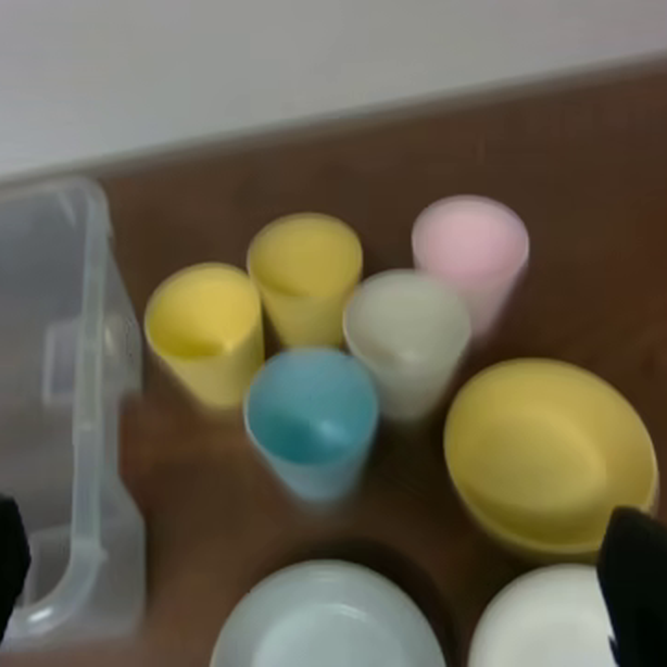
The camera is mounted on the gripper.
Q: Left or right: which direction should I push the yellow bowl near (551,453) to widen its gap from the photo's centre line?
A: right
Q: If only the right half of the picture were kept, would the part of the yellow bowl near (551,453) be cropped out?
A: no
